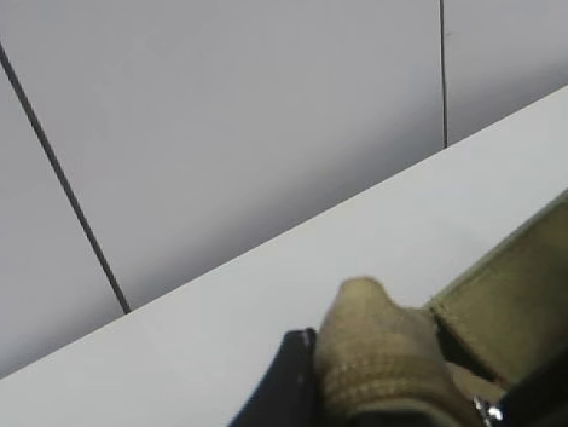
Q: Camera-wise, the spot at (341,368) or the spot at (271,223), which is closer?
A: the spot at (341,368)
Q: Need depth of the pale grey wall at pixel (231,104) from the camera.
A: 488mm
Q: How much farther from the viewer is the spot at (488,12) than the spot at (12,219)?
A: 180mm
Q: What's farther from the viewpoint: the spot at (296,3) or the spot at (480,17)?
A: the spot at (480,17)
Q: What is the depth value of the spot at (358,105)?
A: 566mm
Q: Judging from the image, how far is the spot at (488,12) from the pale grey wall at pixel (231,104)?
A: 303mm
